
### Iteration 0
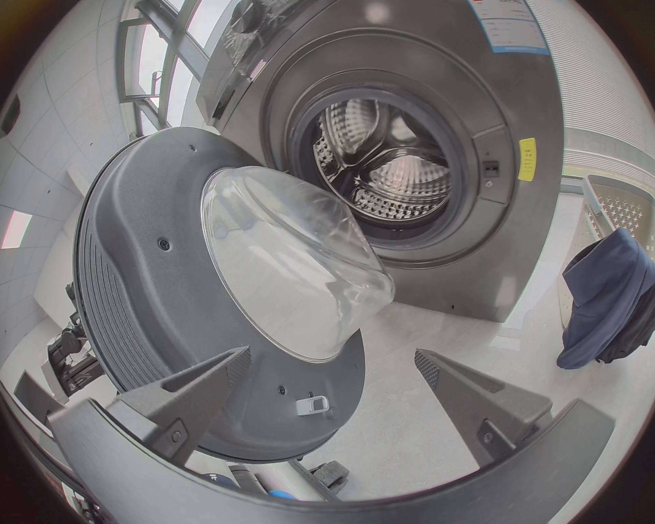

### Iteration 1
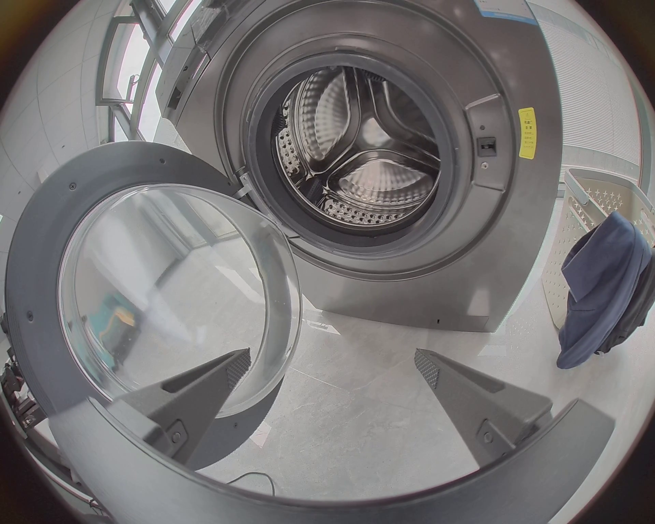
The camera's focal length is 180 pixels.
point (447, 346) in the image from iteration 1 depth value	39.5 cm
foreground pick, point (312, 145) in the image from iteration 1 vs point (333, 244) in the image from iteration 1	point (333, 244) in the image from iteration 1
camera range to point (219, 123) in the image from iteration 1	22.1 cm
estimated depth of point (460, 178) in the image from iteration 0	18.9 cm
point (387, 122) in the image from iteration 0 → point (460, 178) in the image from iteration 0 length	33.7 cm
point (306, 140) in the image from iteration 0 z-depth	27.6 cm
